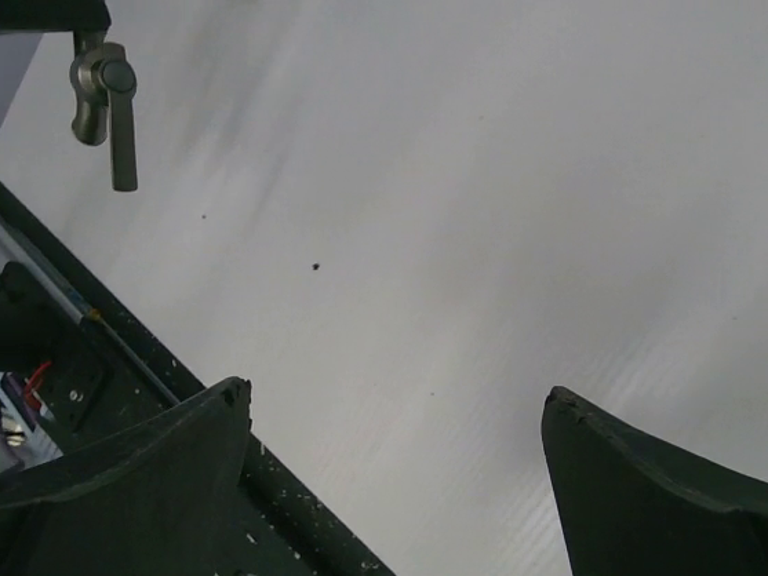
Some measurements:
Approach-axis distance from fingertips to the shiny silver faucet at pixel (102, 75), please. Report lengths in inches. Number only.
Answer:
8.0
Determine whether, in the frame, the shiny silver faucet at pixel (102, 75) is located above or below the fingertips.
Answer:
above
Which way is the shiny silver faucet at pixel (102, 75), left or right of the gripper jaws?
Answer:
left
